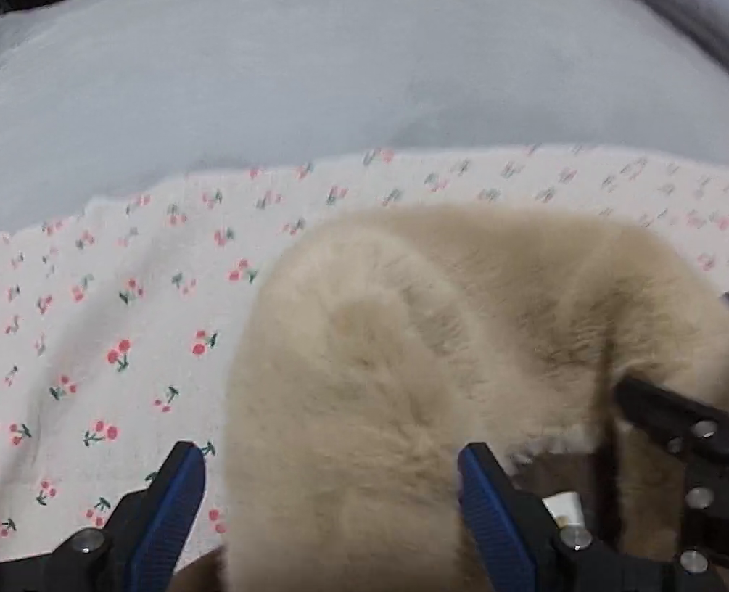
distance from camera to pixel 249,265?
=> About 0.234 meters.
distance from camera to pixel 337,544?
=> About 0.110 meters.
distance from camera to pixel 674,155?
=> About 0.332 meters.
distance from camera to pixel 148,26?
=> About 0.510 meters.
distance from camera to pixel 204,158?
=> About 0.306 meters.
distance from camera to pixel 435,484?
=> About 0.123 meters.
